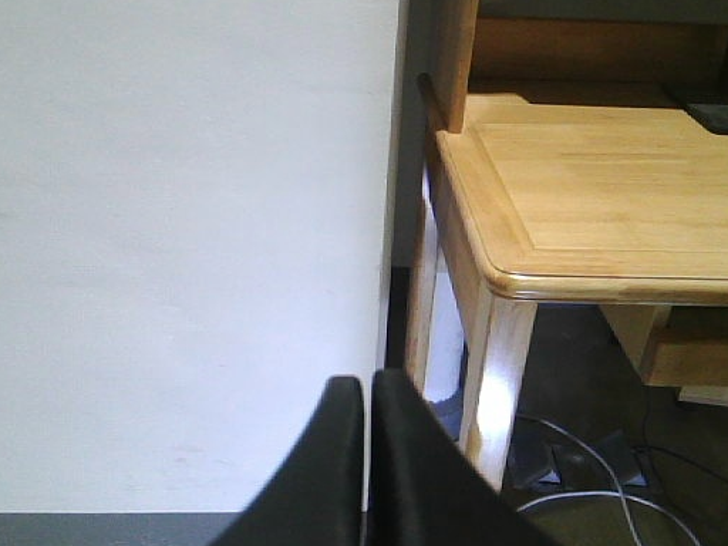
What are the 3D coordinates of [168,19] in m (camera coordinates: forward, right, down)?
(0.698, -0.195, -0.253)

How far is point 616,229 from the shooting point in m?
0.602

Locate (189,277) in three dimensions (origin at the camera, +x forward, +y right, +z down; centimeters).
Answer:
(86.3, -21.2, 0.6)

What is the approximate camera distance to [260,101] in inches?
29.44

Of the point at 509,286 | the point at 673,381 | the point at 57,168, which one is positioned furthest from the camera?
the point at 57,168

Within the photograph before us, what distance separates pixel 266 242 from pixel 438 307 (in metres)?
0.452

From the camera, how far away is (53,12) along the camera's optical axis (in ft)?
2.263

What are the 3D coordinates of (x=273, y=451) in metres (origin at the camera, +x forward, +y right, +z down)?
(1.023, -0.129, 0.256)

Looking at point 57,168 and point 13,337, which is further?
point 13,337

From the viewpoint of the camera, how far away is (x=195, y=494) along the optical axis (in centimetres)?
106.4

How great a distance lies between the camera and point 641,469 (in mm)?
1356

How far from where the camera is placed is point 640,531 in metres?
1.247

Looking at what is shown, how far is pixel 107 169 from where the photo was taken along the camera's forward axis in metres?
0.783

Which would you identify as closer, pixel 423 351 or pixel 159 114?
pixel 159 114

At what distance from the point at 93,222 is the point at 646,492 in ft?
3.521

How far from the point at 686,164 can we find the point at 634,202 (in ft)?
0.405

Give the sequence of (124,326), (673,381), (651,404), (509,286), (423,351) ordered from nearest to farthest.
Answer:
(509,286) → (673,381) → (124,326) → (423,351) → (651,404)

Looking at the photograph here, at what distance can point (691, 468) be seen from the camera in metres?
1.372

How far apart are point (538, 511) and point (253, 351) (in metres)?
0.653

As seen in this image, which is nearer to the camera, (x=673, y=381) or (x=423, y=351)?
(x=673, y=381)

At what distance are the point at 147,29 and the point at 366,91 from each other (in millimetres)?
230

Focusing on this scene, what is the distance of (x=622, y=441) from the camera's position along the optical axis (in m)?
1.414

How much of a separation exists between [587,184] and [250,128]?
0.356m
